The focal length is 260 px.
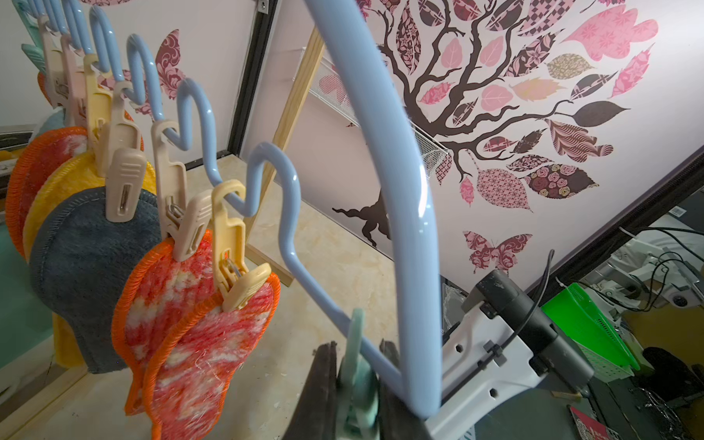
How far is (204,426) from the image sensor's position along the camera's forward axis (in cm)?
18.4

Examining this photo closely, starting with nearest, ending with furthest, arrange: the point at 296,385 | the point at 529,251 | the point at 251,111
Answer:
the point at 296,385, the point at 529,251, the point at 251,111

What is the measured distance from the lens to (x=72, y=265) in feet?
0.527

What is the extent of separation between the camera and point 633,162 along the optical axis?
59.6 cm

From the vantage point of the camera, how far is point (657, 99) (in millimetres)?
538

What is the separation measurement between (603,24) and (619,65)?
88 millimetres

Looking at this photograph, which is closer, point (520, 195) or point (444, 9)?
point (444, 9)

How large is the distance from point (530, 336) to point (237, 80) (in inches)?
33.71

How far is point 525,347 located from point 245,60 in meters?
0.865

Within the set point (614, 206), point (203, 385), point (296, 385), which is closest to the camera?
point (203, 385)

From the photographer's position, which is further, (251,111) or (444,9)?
(251,111)

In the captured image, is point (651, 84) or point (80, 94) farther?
point (651, 84)

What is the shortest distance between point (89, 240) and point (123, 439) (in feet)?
0.961

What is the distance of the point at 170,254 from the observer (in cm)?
14.2

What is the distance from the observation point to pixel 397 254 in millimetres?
54

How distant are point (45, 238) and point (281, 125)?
0.345 metres

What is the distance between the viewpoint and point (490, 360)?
202mm

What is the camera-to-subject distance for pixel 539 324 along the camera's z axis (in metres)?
0.208

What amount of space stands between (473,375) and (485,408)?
0.021 metres

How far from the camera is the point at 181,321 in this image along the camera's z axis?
13.5 centimetres

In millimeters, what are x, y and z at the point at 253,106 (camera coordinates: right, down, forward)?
(-313, -337, 819)

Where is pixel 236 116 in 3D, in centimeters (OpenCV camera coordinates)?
(-36.6, -30.8, 81.7)

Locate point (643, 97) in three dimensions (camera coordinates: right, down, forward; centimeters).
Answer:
(61.6, -24.3, 54.2)
